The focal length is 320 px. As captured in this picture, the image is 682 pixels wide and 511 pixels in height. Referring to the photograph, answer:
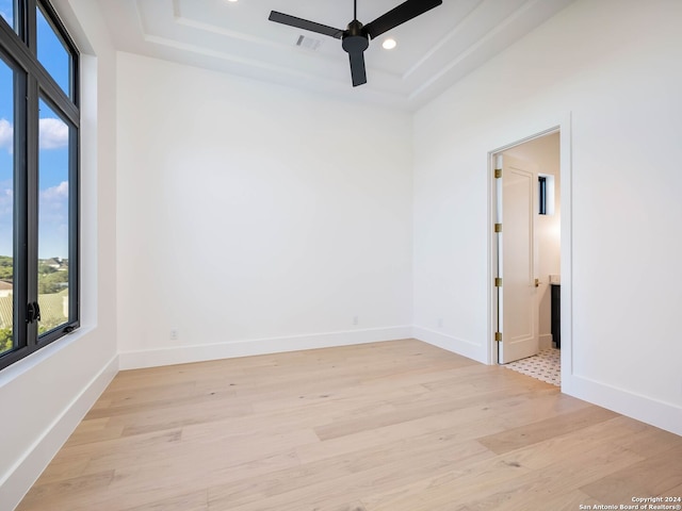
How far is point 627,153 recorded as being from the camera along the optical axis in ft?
7.78

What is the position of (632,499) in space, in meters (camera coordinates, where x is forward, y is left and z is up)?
(1.53, -1.38, -1.15)

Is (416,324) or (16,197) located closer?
(16,197)

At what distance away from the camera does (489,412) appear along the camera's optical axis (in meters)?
2.41

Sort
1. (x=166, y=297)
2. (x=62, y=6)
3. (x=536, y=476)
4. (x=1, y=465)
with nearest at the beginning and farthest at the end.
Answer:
1. (x=1, y=465)
2. (x=536, y=476)
3. (x=62, y=6)
4. (x=166, y=297)

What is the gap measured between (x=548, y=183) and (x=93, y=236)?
17.0ft

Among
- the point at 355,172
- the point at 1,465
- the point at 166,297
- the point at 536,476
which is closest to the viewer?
the point at 1,465

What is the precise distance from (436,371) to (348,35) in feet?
10.3

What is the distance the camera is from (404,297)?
4.68 meters

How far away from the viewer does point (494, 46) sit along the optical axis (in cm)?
326

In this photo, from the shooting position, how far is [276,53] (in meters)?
3.43

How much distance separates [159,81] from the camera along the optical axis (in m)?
3.49

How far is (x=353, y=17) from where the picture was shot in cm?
300

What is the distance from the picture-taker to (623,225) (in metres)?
2.39

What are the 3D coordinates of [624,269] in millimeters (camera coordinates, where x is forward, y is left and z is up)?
(2389, -2088, -106)

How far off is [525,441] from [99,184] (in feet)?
12.3

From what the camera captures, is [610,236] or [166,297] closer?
[610,236]

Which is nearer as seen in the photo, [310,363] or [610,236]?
[610,236]

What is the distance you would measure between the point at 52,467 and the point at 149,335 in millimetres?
1769

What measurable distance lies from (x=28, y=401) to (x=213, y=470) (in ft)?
3.25

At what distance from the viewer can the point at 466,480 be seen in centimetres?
167

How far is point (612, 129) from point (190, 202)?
3913mm

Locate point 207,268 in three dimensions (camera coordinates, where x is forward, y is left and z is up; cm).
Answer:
(366, 151, -15)
